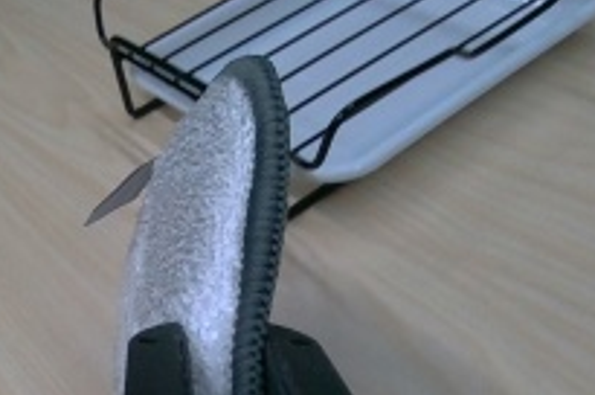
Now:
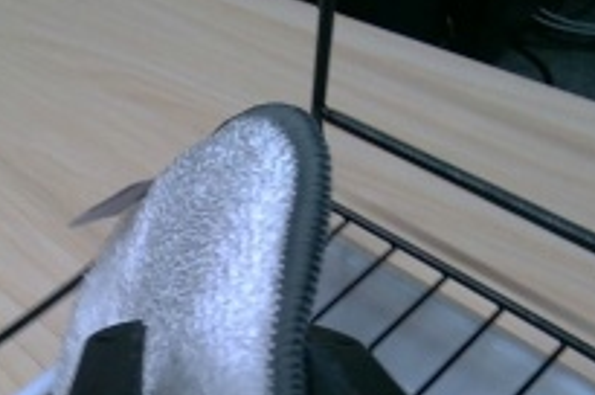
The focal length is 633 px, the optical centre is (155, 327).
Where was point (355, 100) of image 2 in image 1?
out of view
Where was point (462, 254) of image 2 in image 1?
out of view
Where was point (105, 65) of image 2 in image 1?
out of view
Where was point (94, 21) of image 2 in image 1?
out of view
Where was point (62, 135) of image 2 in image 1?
out of view
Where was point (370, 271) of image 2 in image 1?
out of view
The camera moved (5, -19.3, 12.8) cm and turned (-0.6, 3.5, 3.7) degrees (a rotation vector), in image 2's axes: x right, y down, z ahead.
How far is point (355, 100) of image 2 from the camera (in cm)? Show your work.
Match in image 1: out of view, so can't triangulate
Depth ≈ 28.6 cm
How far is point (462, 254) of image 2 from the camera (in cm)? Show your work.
Match in image 1: out of view, so can't triangulate
Depth ≈ 22.8 cm
